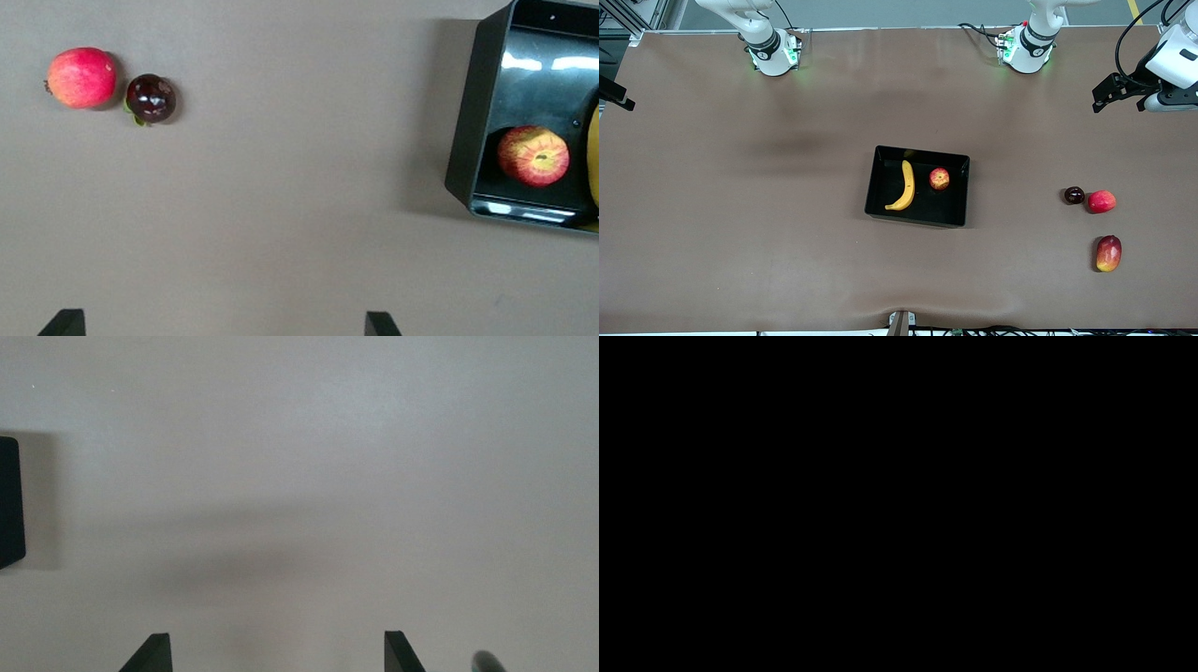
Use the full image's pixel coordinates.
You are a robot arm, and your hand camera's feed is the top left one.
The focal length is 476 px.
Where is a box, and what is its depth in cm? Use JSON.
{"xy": [478, 116], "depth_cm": 53.5}
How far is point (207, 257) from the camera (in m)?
0.644
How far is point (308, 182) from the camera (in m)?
0.626
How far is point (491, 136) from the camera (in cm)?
61.1
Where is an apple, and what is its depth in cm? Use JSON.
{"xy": [533, 157], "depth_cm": 54.7}
